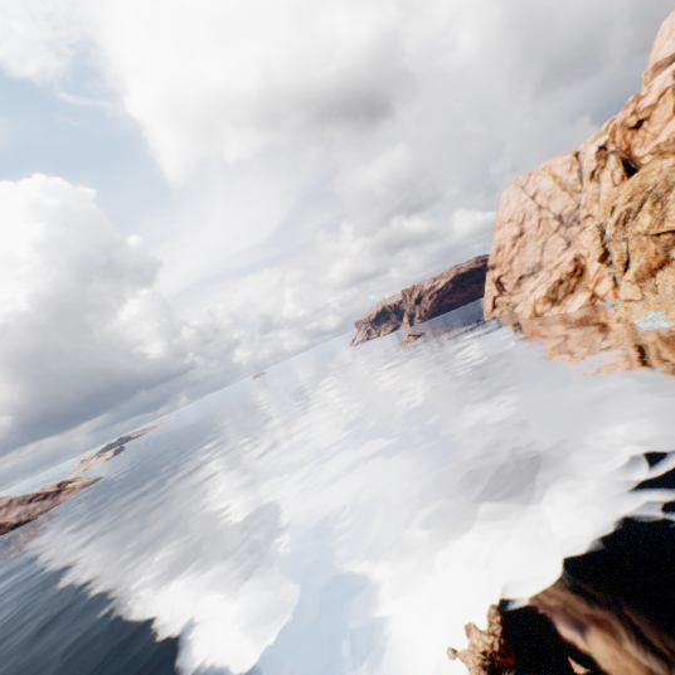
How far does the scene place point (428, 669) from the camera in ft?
47.7

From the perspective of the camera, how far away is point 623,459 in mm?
20923

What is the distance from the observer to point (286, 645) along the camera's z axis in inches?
760

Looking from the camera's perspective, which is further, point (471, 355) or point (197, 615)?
point (471, 355)

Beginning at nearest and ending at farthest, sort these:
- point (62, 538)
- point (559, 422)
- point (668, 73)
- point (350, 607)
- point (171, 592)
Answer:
1. point (350, 607)
2. point (559, 422)
3. point (171, 592)
4. point (668, 73)
5. point (62, 538)

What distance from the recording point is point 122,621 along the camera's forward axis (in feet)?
97.1

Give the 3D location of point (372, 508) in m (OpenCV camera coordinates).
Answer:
(2.63, 12.52, 28.89)

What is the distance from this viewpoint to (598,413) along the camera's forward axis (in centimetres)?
2699

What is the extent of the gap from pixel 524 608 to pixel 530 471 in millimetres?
10314

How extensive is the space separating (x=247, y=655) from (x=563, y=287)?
216 ft

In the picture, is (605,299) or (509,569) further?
(605,299)

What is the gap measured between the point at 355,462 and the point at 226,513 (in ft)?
49.6

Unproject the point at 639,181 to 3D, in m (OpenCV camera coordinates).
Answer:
(35.50, -18.15, 45.79)

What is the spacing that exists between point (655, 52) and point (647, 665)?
9845 centimetres

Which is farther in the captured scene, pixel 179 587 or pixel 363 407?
pixel 363 407

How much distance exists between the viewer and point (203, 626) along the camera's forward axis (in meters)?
24.2

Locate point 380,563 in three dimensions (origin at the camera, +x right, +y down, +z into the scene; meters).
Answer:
(2.51, 12.72, 22.03)

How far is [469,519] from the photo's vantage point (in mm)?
22168

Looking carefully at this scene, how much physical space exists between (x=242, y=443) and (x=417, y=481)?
5460cm

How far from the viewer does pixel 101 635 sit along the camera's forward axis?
29.1 metres

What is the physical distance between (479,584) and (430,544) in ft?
14.8

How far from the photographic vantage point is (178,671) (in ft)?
69.6

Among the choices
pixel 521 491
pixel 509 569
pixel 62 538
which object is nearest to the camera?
pixel 509 569
